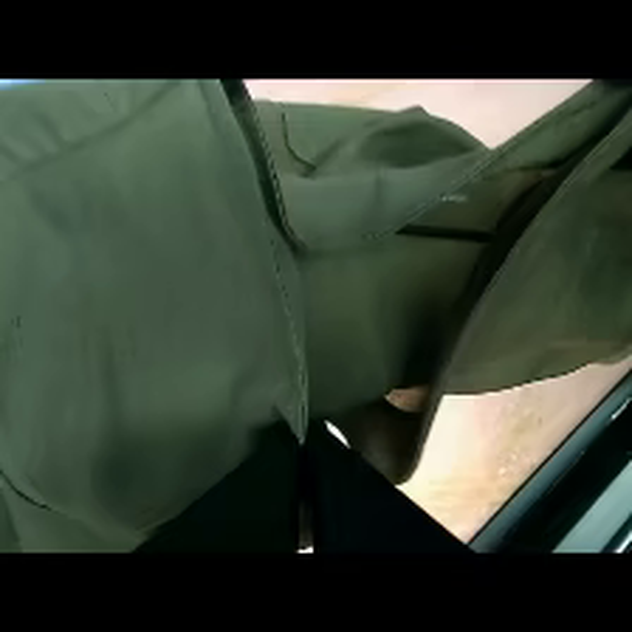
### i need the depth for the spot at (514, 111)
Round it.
21 inches

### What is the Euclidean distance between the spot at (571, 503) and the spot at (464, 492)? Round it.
3 inches

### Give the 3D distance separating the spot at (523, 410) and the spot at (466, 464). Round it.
2 inches

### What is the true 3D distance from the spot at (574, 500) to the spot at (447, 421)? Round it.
4 inches

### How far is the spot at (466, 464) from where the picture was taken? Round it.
17 inches

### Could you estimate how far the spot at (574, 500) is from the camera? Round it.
18 inches

